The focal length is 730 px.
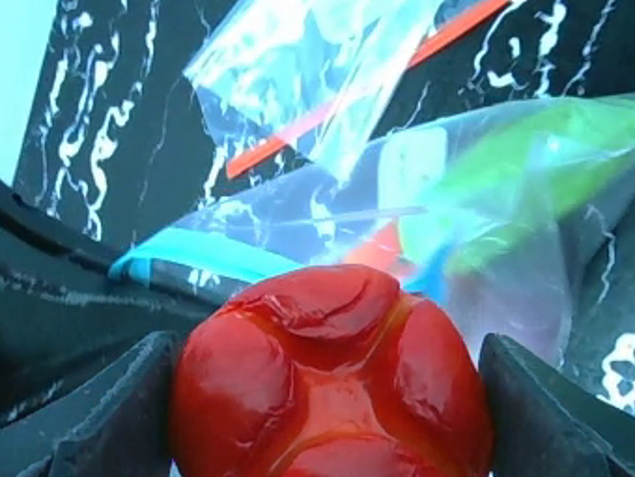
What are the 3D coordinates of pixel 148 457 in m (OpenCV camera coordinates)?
(-0.027, 0.036, 0.119)

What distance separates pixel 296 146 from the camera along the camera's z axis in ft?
1.69

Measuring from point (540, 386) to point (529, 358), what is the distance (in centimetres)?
1.6

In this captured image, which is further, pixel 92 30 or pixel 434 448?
pixel 92 30

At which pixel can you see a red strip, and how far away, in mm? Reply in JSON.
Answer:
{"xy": [486, 6], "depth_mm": 437}

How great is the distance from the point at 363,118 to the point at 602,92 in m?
0.15

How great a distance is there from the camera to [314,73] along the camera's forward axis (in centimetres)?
50.5

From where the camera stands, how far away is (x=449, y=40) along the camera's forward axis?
451 millimetres

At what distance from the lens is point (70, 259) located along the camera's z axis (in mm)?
205

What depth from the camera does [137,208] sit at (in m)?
0.60

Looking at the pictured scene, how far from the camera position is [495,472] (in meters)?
0.13

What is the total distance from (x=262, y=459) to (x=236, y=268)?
8.4 centimetres

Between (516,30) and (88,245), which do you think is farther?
(516,30)

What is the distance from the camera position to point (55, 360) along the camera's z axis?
0.20 meters

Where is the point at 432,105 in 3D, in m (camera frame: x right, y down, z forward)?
(0.072, -0.083, 0.461)

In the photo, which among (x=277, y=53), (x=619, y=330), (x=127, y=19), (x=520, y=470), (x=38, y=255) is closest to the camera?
(x=520, y=470)

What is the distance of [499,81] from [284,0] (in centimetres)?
16.8

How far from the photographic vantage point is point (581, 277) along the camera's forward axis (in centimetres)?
41.9
